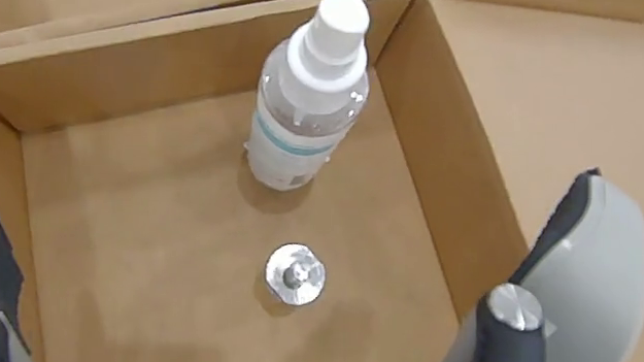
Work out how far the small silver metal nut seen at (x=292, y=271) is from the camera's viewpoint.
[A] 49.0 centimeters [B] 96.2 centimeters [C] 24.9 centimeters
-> [C]
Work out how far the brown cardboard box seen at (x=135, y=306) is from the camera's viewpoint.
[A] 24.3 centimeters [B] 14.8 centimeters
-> [A]
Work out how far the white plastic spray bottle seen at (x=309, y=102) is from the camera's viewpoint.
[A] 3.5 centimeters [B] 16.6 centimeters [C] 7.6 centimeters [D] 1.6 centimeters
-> [B]
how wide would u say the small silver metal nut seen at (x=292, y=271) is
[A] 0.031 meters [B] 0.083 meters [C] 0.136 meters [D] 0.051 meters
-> [A]
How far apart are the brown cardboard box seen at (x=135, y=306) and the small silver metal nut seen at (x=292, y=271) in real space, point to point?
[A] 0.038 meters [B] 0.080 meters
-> [B]
